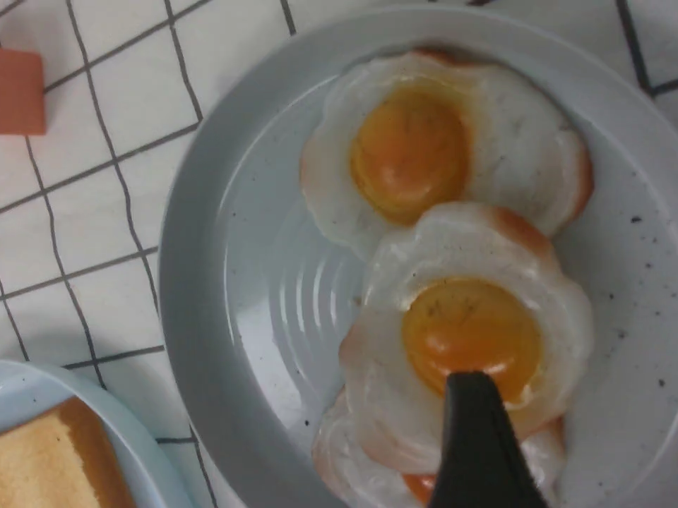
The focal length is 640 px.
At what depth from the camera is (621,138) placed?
0.17 m

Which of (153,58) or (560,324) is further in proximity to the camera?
(153,58)

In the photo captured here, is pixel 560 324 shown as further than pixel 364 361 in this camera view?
No

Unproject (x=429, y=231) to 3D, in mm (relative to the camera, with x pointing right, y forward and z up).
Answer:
(26, 184, 6)

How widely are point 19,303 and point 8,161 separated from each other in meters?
0.07

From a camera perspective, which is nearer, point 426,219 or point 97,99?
point 426,219

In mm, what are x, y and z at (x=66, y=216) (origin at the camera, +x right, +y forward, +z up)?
(-120, 283, 17)

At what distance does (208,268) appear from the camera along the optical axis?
0.24 m

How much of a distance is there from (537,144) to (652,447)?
9.1 cm

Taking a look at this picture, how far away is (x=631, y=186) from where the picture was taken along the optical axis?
0.17 meters

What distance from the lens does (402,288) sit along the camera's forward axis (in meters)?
0.19

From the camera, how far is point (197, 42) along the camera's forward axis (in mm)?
236

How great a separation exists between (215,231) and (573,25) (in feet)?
0.45

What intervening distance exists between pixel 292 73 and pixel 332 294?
2.96 inches

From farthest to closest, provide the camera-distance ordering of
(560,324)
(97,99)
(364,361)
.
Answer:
(97,99) → (364,361) → (560,324)

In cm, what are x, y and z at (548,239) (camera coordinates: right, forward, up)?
(5.7, 17.6, 0.4)

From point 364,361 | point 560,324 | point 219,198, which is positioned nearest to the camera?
point 560,324

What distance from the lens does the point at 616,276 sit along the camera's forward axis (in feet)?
0.58

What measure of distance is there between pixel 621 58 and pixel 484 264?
0.07 meters

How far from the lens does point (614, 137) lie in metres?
0.17

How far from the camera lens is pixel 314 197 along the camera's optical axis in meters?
0.21

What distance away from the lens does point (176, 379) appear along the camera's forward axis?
23.8cm

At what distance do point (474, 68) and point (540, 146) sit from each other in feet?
0.10
